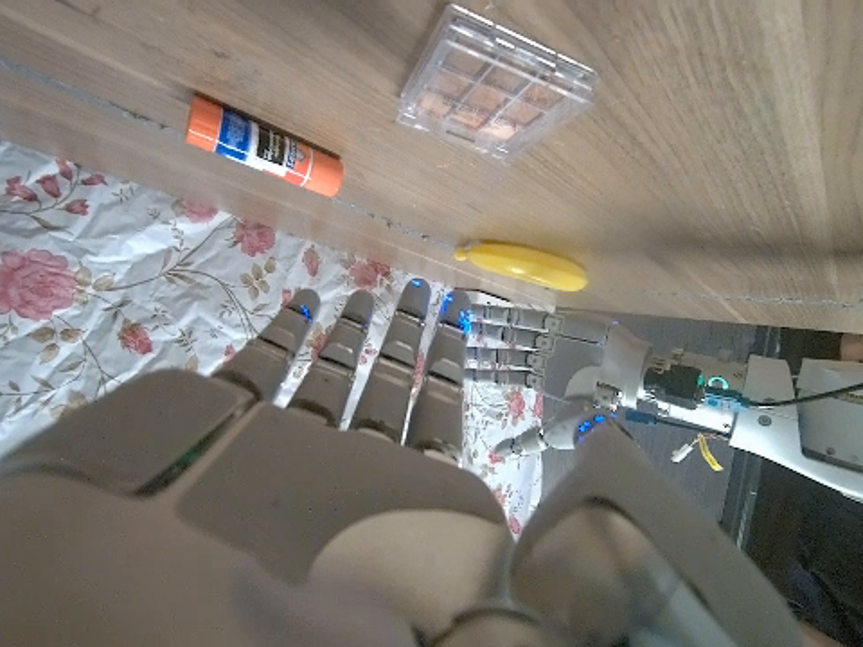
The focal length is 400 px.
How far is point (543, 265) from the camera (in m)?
0.456
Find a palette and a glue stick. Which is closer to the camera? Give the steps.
Palette: pixel (498, 83), depth ≈ 18.1 cm
Glue stick: pixel (265, 144), depth ≈ 27.6 cm
Compare the depths: 18.1 < 27.6
Answer: palette
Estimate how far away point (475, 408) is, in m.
1.003
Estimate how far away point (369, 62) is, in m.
0.193
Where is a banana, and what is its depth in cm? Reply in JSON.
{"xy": [520, 268], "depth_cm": 46.0}
